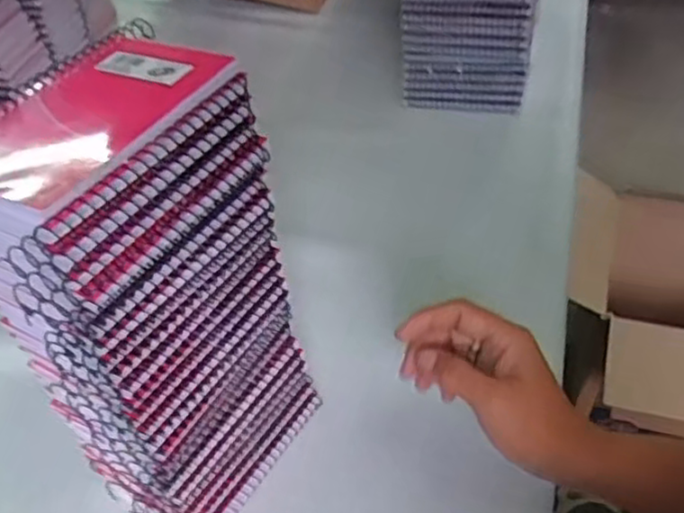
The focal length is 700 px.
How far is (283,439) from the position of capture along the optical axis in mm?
475

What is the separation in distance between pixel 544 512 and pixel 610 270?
89.4 centimetres

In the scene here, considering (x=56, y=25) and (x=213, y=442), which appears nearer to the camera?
(x=213, y=442)

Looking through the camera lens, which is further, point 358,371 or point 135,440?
point 358,371

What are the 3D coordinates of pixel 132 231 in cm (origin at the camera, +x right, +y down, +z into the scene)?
(-8.9, -1.0, 29.5)

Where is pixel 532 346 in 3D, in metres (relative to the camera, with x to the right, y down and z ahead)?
(0.107, 0.052, 0.395)

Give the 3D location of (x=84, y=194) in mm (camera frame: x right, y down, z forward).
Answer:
(-102, -24, 275)

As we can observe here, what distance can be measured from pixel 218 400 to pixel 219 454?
42 millimetres

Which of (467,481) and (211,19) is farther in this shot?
(211,19)

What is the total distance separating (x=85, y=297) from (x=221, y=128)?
10.2 cm

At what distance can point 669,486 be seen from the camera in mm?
376

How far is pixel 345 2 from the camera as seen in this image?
38.01 inches

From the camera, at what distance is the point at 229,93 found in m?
0.329

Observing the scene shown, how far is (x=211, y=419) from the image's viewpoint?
1.321 ft

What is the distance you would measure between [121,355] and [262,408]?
0.479ft

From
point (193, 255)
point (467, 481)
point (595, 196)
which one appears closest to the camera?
point (193, 255)

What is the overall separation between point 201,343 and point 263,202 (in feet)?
0.275

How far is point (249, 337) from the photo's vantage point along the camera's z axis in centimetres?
41.6

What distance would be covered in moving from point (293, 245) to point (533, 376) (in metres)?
0.266

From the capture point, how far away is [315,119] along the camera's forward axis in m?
0.779

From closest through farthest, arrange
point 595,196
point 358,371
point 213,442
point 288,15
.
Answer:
point 213,442 < point 358,371 < point 288,15 < point 595,196

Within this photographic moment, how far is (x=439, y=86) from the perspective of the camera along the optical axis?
77.4cm

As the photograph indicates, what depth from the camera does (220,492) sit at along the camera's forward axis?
0.435 meters
